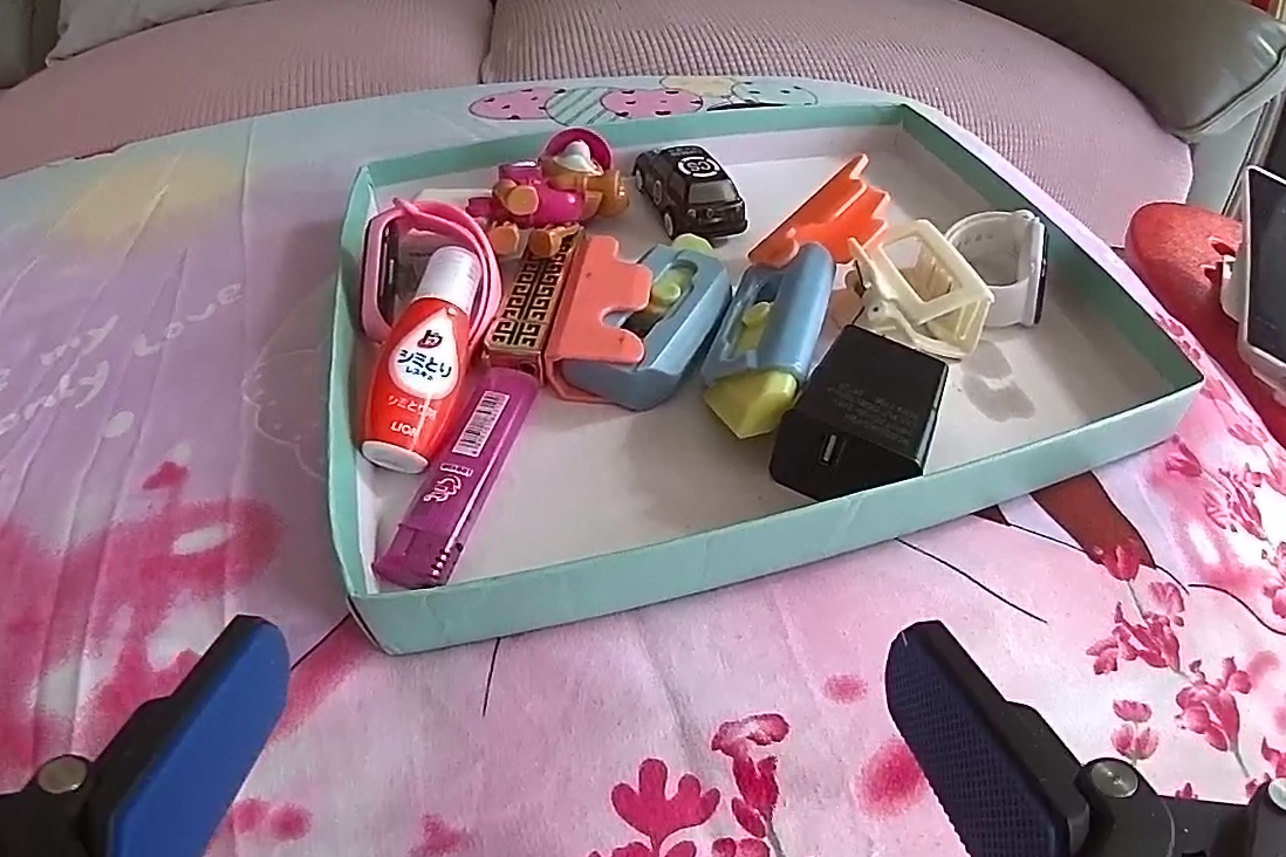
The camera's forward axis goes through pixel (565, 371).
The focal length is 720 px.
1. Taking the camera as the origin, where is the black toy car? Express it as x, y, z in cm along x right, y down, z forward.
4.6, -8.8, 28.1
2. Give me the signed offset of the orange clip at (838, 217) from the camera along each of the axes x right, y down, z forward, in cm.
9.2, -7.0, 24.1
